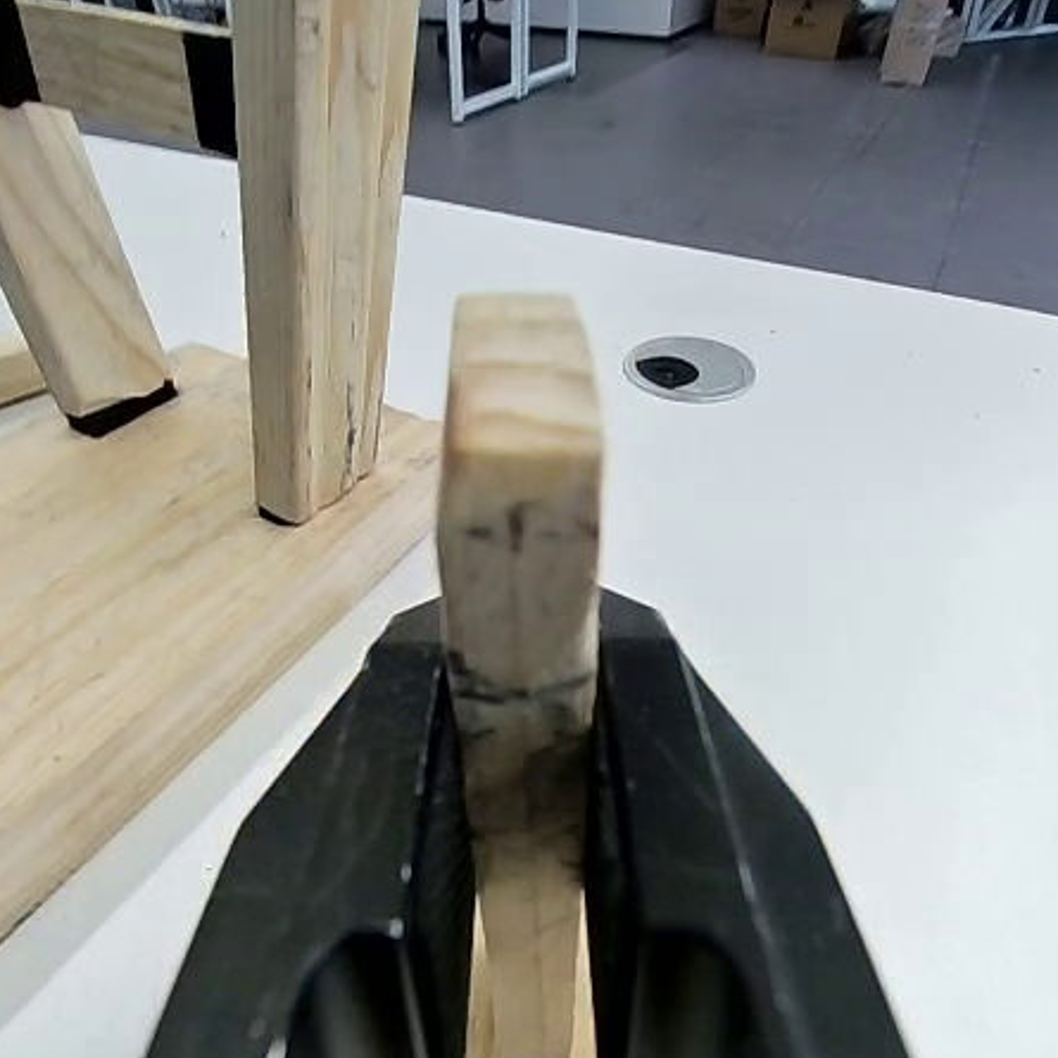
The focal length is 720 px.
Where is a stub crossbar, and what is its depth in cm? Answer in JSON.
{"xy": [521, 452], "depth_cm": 5.7}
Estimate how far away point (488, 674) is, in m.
0.065
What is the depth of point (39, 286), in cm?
21.8
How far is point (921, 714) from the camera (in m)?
0.191
